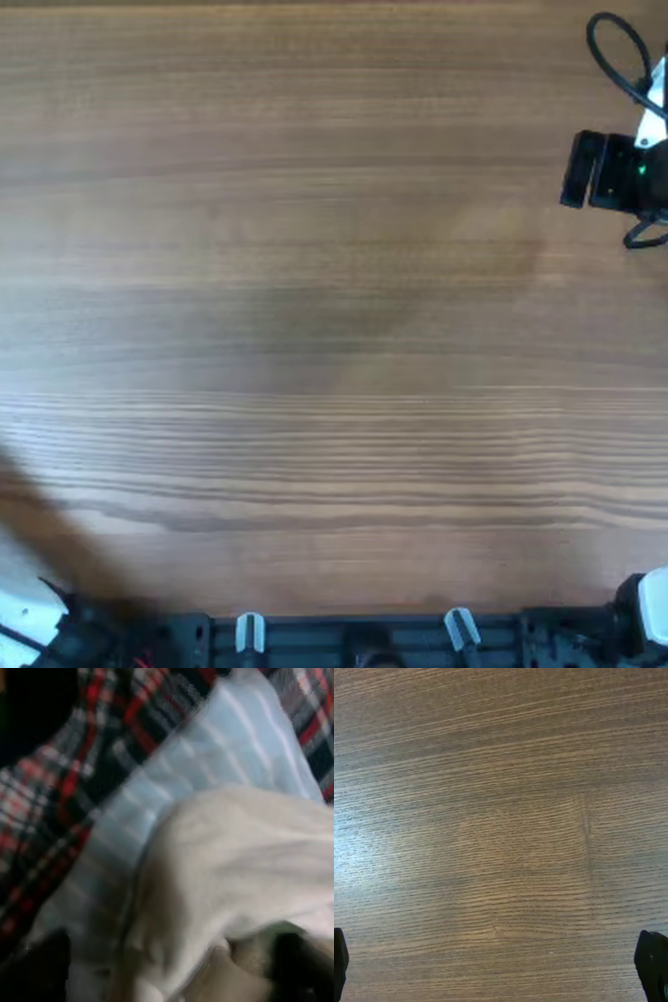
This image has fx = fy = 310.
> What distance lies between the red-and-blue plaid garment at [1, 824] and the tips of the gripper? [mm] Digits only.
102
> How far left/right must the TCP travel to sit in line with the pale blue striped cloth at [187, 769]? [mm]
4 to the right
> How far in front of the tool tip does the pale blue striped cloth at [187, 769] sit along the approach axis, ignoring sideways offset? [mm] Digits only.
60
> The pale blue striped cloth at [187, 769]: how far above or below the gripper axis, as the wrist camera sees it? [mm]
40 up
